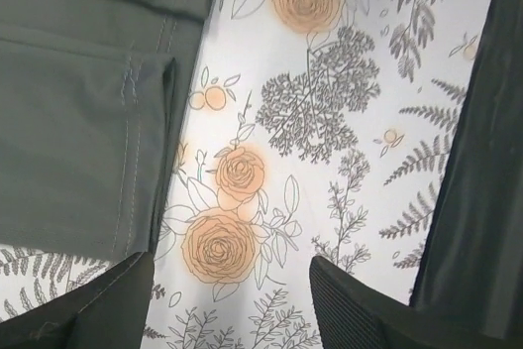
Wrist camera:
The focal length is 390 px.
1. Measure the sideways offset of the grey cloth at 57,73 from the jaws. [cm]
left: 8.8 cm
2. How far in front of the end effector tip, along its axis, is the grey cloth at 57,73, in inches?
3.9 in
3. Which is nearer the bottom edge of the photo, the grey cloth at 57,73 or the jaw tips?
the jaw tips
